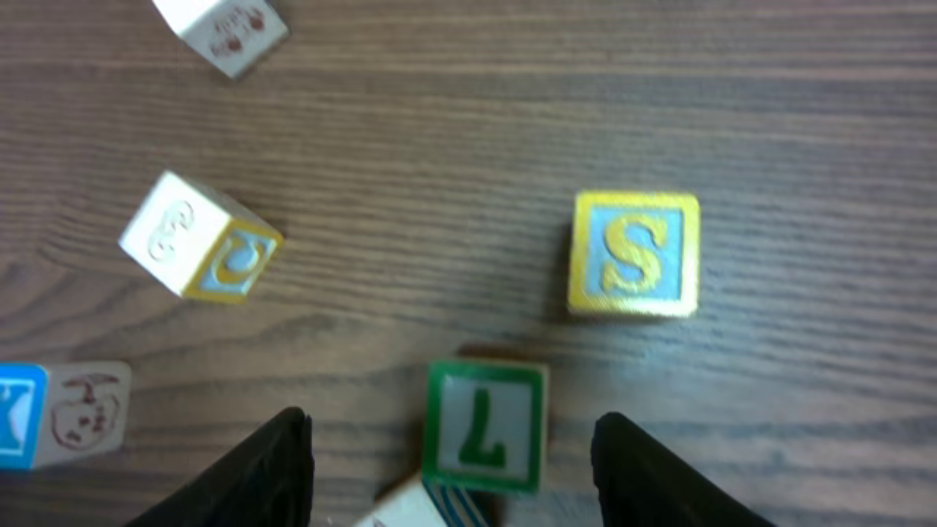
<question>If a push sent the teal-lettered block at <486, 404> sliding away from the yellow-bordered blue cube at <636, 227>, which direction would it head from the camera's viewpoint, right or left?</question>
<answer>Left</answer>
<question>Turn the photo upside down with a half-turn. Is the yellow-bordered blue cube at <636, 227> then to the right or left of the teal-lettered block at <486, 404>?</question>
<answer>Left</answer>
